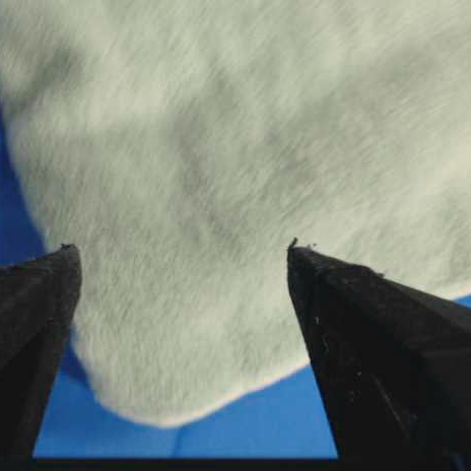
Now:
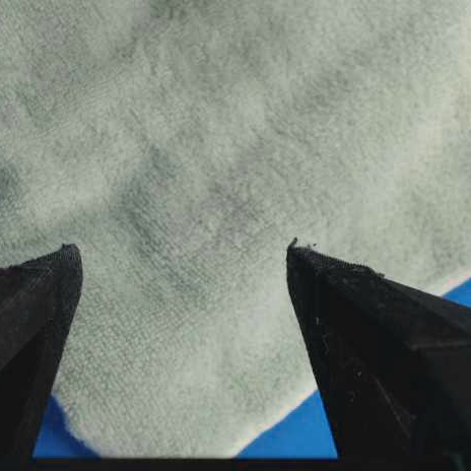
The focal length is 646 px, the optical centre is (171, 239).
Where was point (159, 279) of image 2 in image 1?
[198, 220]
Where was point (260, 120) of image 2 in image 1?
[335, 78]
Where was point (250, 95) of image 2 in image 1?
[332, 49]
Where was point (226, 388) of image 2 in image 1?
[230, 342]
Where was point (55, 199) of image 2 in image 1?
[111, 102]
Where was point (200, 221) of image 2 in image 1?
[249, 170]
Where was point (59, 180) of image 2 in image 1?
[121, 79]
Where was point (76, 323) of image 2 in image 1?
[109, 243]
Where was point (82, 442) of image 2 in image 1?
[84, 362]
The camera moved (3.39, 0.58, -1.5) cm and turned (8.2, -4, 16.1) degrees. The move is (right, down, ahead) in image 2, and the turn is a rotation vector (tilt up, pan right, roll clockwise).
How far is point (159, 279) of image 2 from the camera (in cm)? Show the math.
Same point in image 1: (198, 220)
Lens distortion: small
Corrected for the turn = (198, 220) rotated by (-8.2, 4, -16.1) degrees = (250, 299)
Shift in x = 250 − 159 = 91 px
Pixels from centre = 250 − 171 = 79 px
Depth = (focal length × move right − pixels from centre × move ahead) / shift = (646 × 3.39 − 79 × (-1.5)) / 91 = (2189.94 − (-118.5)) / 91 = 2308.44 / 91 = 25.4 cm
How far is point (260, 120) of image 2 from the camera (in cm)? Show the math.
Same point in image 1: (335, 78)
Lens distortion: small
Corrected for the turn = (335, 78) rotated by (-8.2, 4, -16.1) degrees = (340, 126)
Shift in x = 340 − 260 = 80 px
Pixels from centre = 340 − 171 = 169 px
Depth = (focal length × move right − pixels from centre × move ahead) / shift = (646 × 3.39 − 169 × (-1.5)) / 80 = (2189.94 − (-253.5)) / 80 = 2443.44 / 80 = 30.5 cm
